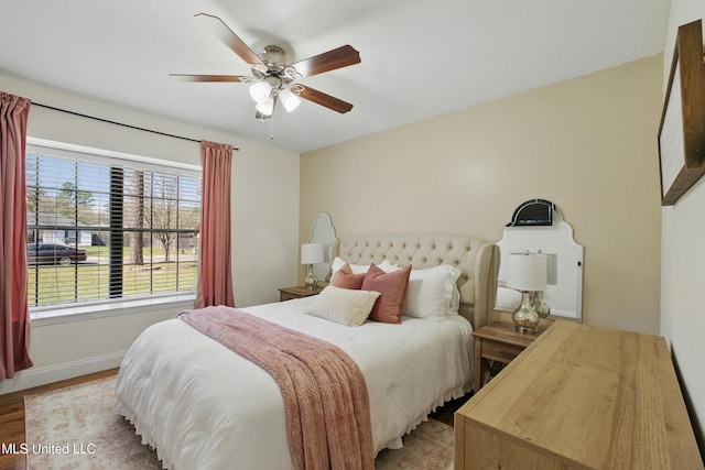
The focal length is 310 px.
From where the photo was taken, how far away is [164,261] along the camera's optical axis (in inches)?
141

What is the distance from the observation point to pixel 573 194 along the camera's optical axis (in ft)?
7.50

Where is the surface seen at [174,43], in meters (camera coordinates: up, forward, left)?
(1.24, 1.97, 1.15)

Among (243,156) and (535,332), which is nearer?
(535,332)

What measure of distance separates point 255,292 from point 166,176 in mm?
1758

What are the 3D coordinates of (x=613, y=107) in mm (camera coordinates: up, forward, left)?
(892, 2131, -1819)

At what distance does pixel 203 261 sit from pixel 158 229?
632mm

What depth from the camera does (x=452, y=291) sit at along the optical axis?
2582 mm

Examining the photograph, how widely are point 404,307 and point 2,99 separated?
11.8ft

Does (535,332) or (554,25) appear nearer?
(554,25)

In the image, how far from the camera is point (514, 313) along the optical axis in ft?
7.49

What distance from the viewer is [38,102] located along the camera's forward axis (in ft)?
8.48

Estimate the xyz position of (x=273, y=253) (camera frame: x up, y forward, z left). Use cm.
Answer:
(-26, 430, 111)

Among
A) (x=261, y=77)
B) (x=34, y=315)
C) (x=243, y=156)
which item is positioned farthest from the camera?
(x=243, y=156)

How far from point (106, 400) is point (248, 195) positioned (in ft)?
8.13

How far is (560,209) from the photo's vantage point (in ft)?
7.70

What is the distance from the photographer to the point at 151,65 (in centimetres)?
225

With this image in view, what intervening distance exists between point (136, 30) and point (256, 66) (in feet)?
2.48

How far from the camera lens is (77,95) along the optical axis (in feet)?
9.05

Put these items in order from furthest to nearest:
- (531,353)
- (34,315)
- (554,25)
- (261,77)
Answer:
(34,315), (261,77), (554,25), (531,353)

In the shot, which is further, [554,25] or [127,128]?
[127,128]

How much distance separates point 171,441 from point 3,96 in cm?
295

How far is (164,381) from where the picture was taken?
1.64 metres
